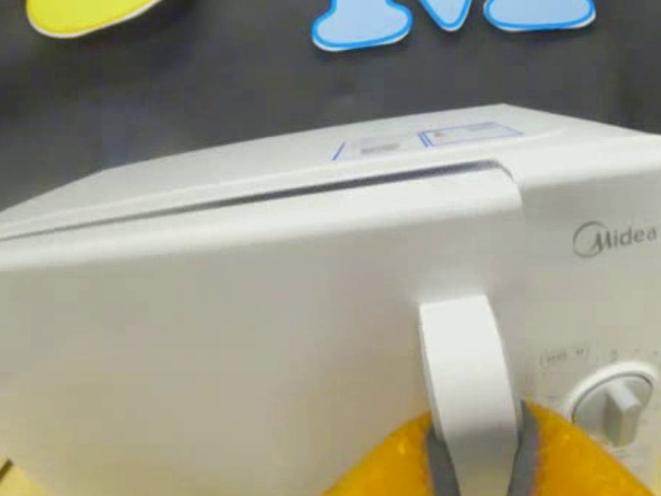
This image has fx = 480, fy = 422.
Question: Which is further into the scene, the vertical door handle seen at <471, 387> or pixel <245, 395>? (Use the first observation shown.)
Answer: pixel <245, 395>

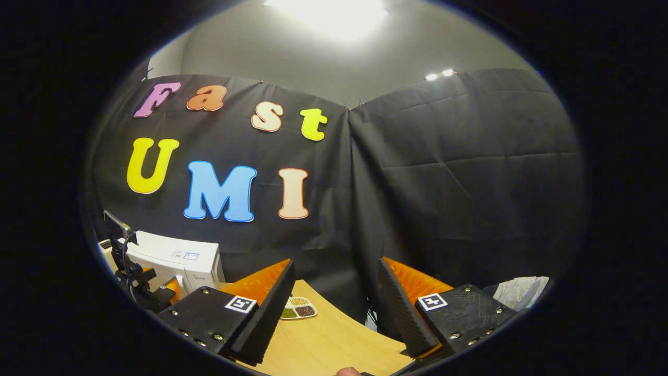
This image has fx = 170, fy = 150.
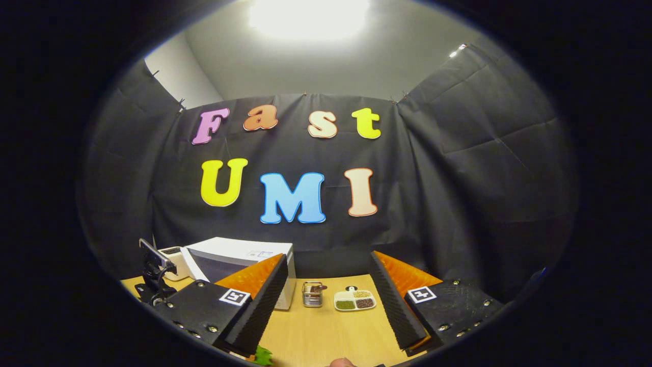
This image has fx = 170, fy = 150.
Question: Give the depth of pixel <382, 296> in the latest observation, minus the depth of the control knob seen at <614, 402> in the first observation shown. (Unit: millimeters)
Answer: -70

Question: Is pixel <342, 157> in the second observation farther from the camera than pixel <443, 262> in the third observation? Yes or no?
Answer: yes

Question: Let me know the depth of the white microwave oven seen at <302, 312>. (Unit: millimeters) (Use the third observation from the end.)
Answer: 155

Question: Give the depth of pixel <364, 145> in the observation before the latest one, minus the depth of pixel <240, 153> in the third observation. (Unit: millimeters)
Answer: 132

